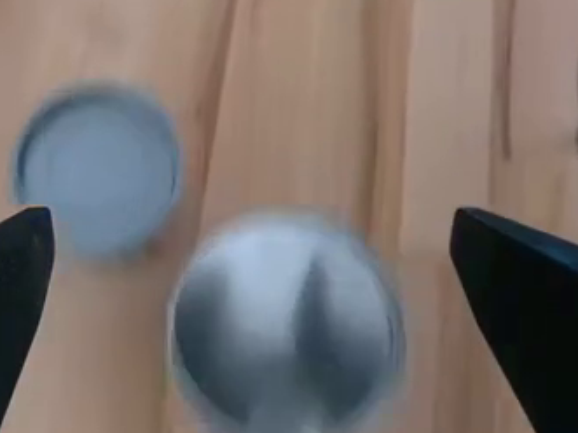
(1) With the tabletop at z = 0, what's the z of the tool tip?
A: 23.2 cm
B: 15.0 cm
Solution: B
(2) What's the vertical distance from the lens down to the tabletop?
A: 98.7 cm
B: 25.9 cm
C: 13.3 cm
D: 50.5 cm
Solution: B
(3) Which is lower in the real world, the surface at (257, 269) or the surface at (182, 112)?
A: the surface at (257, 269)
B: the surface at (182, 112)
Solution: B
